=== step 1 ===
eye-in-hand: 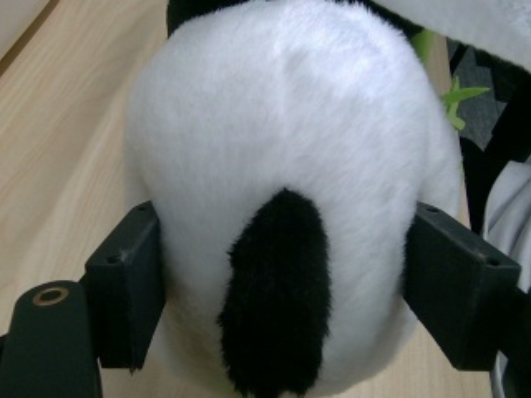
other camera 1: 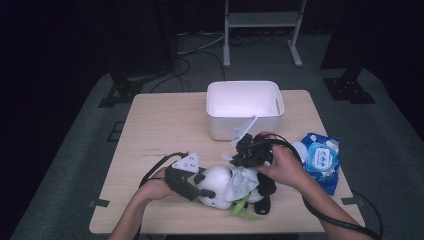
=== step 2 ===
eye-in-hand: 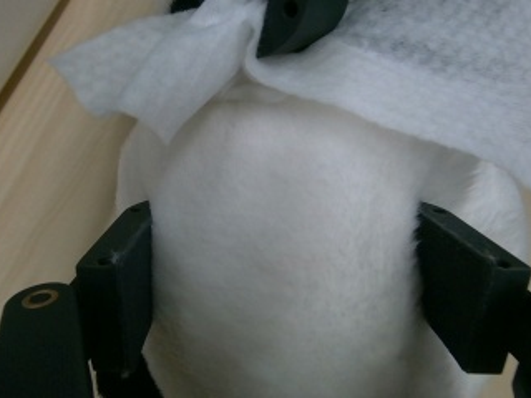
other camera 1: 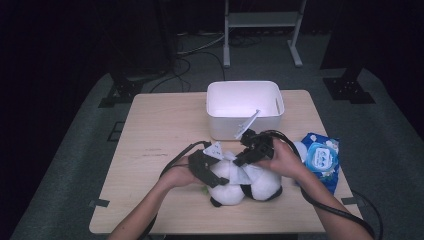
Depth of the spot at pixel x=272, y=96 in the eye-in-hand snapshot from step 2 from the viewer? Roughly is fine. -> 0.08m
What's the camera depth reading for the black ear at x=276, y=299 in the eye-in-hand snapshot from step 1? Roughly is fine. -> 0.07m
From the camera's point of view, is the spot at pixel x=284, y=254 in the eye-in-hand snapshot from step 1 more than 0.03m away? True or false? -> true
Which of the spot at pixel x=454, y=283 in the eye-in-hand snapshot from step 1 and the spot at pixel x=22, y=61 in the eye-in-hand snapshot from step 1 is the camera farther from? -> the spot at pixel x=22, y=61 in the eye-in-hand snapshot from step 1
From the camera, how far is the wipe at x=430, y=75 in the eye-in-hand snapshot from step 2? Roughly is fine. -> 0.08m
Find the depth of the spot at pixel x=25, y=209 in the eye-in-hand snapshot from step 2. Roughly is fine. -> 0.17m
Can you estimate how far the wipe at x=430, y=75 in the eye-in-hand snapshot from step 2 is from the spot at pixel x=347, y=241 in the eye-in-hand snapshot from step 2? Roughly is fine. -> 0.04m
